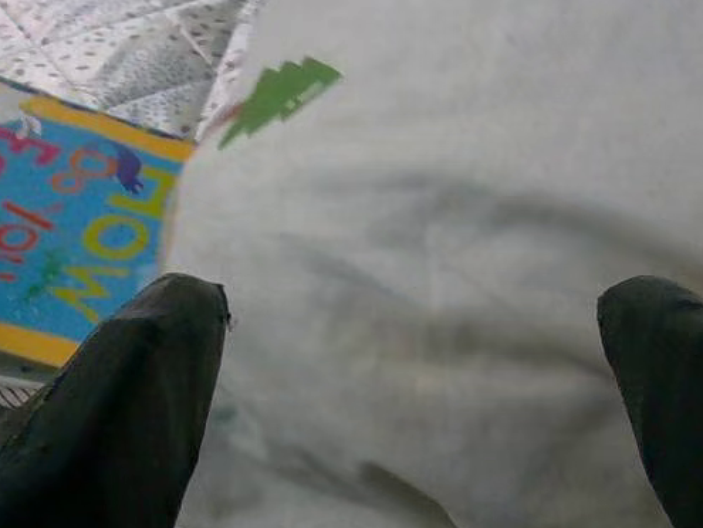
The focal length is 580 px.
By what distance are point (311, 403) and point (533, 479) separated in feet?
0.224

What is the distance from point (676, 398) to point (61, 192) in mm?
321

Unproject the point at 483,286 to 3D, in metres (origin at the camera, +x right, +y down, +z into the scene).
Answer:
(0.033, 0.006, 0.145)

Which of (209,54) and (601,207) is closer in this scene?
(601,207)

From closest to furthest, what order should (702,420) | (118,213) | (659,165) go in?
1. (702,420)
2. (659,165)
3. (118,213)

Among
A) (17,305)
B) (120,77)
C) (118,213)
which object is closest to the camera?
(17,305)

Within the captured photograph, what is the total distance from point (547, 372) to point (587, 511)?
5.0 centimetres

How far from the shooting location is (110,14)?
481 mm

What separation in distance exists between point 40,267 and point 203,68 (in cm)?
21.2

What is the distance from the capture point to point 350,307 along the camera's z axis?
0.165 m

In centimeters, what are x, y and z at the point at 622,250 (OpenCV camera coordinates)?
(6.1, -0.3, 12.9)

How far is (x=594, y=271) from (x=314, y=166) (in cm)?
8.4

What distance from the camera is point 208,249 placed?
0.617 feet

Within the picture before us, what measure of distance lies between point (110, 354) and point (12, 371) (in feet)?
0.819

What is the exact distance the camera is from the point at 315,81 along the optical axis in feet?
0.619

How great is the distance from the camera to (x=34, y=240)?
300mm

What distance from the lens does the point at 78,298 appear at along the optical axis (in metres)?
0.282

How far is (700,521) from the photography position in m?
0.074

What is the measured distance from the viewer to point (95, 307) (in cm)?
28.0

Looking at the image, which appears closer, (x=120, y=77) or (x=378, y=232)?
(x=378, y=232)

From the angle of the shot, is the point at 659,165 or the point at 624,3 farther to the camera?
the point at 624,3

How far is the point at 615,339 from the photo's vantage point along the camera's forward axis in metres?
0.097

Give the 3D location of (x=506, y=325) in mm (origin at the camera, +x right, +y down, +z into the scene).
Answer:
(39, 15, 144)
